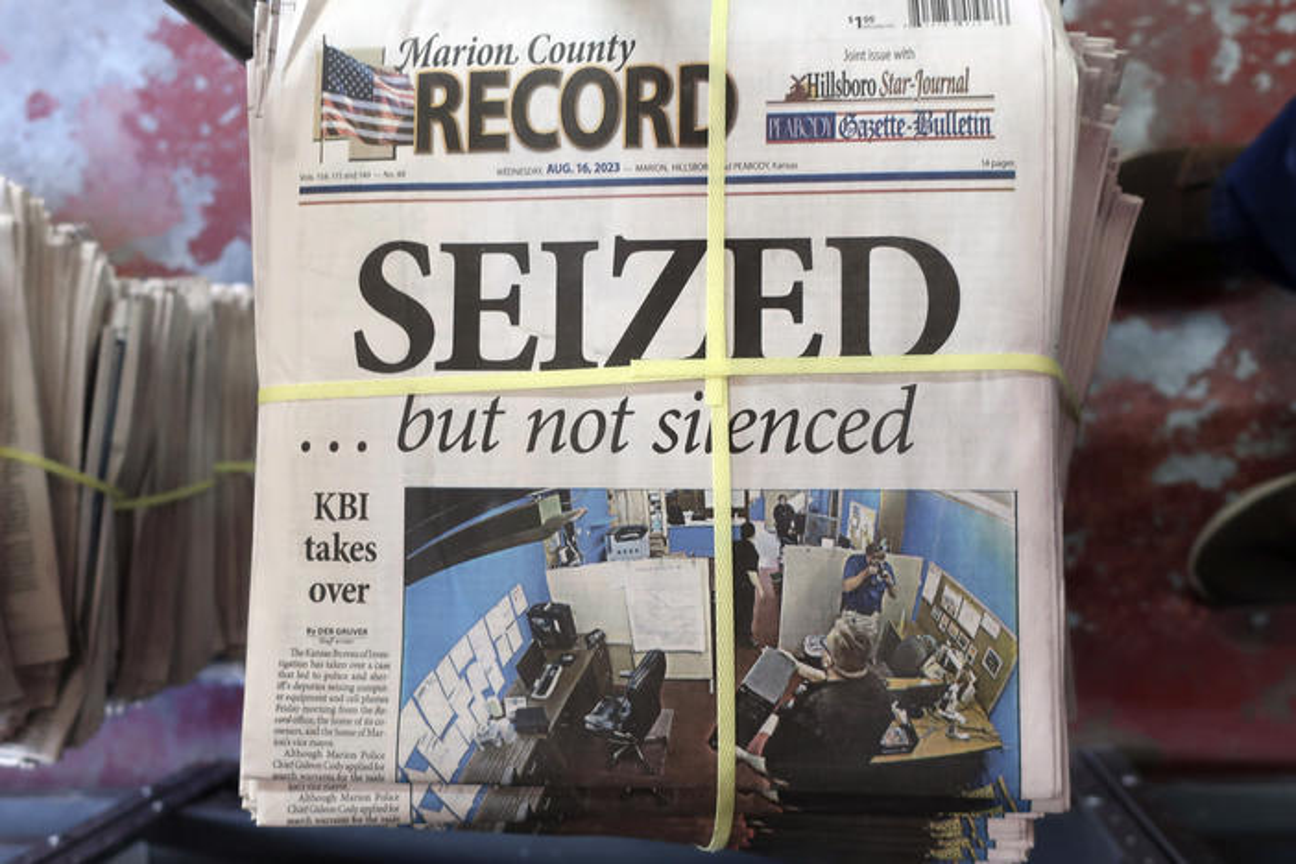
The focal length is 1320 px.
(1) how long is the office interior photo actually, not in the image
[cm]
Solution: 22 centimeters
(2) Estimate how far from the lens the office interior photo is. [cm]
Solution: 49 centimeters
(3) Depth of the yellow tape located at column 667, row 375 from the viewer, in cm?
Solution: 48 centimeters
